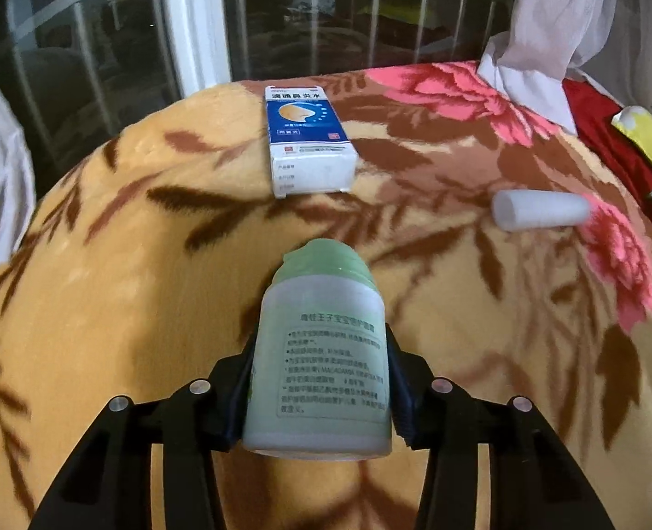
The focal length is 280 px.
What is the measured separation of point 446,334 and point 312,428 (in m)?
0.10

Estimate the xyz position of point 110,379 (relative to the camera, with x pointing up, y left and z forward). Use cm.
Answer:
(-5.9, 11.1, 10.6)

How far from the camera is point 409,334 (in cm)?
13.3

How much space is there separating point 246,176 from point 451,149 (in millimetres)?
184

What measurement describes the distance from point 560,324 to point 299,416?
175 millimetres

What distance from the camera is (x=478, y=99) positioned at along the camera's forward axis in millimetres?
304

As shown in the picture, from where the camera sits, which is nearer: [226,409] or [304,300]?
[226,409]

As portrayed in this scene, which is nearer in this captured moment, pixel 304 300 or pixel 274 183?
pixel 304 300

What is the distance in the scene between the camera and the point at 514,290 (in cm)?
15.1

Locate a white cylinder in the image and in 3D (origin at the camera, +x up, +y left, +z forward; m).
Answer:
(541, 210), at (0.042, -0.166, 0.168)

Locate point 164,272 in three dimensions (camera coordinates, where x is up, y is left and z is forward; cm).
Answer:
(-0.4, 9.2, 14.2)

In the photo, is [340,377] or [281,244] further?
[281,244]

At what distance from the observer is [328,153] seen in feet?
0.52

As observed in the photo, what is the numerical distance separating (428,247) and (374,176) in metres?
0.07

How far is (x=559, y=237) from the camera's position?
0.18 m

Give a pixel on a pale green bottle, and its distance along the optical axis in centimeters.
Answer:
(320, 358), 7.7 centimeters

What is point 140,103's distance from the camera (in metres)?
0.29

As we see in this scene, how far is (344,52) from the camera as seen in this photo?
373 millimetres

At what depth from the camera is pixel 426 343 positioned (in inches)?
5.13
